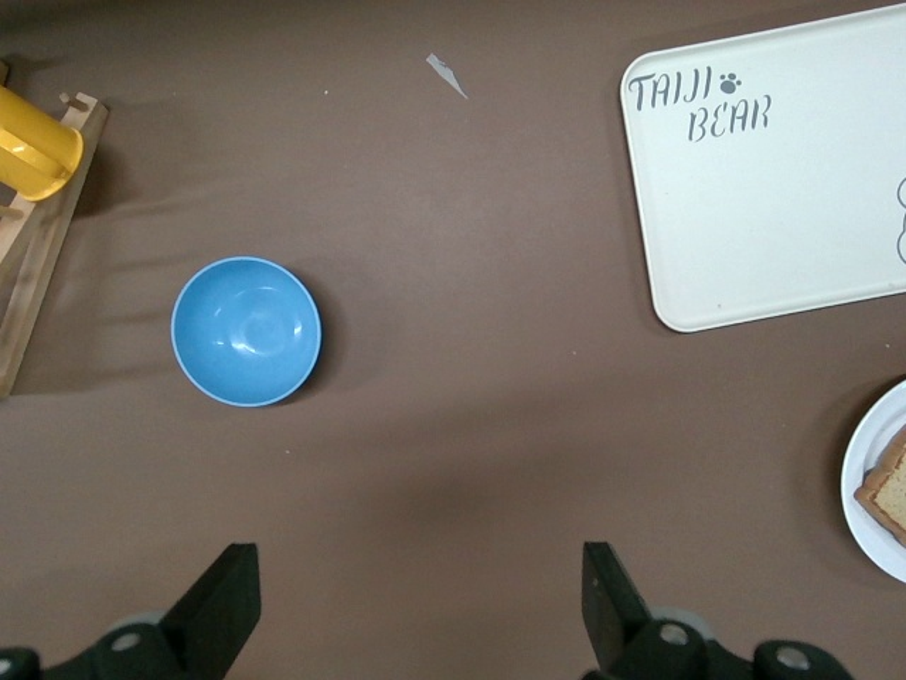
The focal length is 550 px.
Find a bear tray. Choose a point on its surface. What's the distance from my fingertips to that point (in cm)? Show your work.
Where the fingertips would meet: at (423, 553), depth ~ 16.4 cm
Bear tray: at (793, 170), depth ~ 52.0 cm
Forward = object depth - fingertip depth = 52.0 - 16.4 = 35.6 cm
Right of the fingertips ~ 33.2 cm
Down from the fingertips ~ -23.0 cm
Distance = sqrt(forward**2 + right**2 + down**2) = sqrt(35.6**2 + 33.2**2 + (-23.0)**2) = 53.8 cm
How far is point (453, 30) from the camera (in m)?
0.514
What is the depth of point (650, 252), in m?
0.525
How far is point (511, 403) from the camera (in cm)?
54.0
